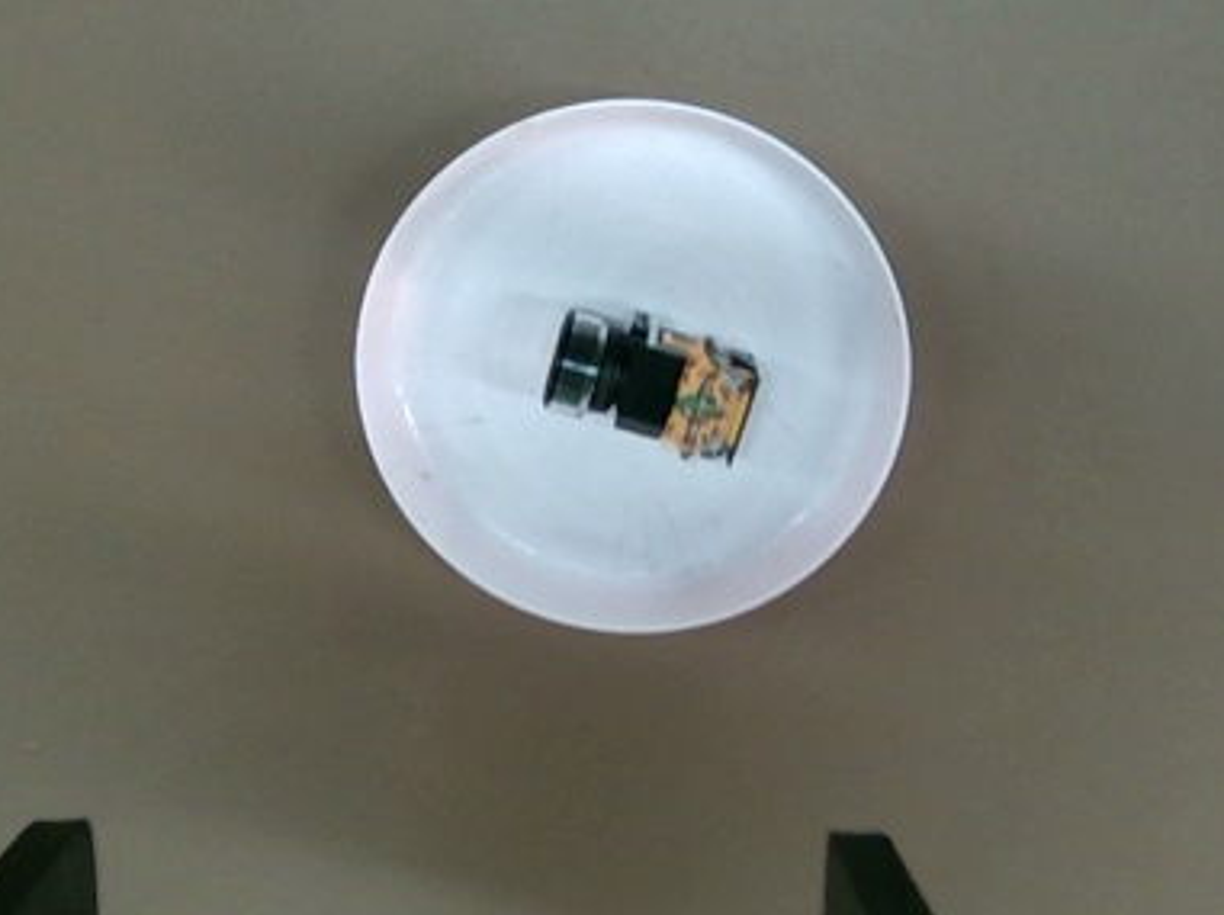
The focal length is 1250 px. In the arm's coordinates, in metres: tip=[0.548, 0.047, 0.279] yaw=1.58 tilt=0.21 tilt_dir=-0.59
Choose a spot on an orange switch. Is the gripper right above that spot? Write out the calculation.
Orange switch: at (650, 374)
Spot straight below the gripper: (602, 377)
Error right in the picture ~ 0.015 m
Error up in the picture ~ 0.001 m
Picture right, in the arm's axes = (cos(yaw), sin(yaw)) = (cos(1.58), sin(1.58)) = (-0.009, 1.000)
Picture up, in the arm's axes = (-sin(yaw), cos(yaw)) = (-1.000, -0.009)
Move = error right * picture right + error up * picture up = 0.015 * (-0.009, 1.000) + 0.001 * (-1.000, -0.009) = (-0.001, 0.015) m
Goal = tip + move = (0.548, 0.047) + (-0.001, 0.015) = (0.547, 0.062) m
Length of the move = sqrt((-0.001)**2 + 0.015**2) = 0.015 m
Lined up (within 0.02 m)? 0.015 < 0.02, so yes
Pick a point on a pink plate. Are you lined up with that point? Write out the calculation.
Pink plate: at (480, 473)
Spot straight below the gripper: (602, 377)
Error right in the picture ~ -0.045 m
Error up in the picture ~ -0.045 m
Picture right, in the arm's axes = (cos(yaw), sin(yaw)) = (cos(1.58), sin(1.58)) = (-0.009, 1.000)
Picture up, in the arm's axes = (-sin(yaw), cos(yaw)) = (-1.000, -0.009)
Move = error right * picture right + error up * picture up = -0.045 * (-0.009, 1.000) + (-0.045) * (-1.000, -0.009) = (0.045, -0.045) m
Goal = tip + move = (0.548, 0.047) + (0.045, -0.045) = (0.593, 0.002) m
Length of the move = sqrt(0.045**2 + (-0.045)**2) = 0.064 m
Lined up (within 0.02 m)? 0.064 >= 0.02, so no
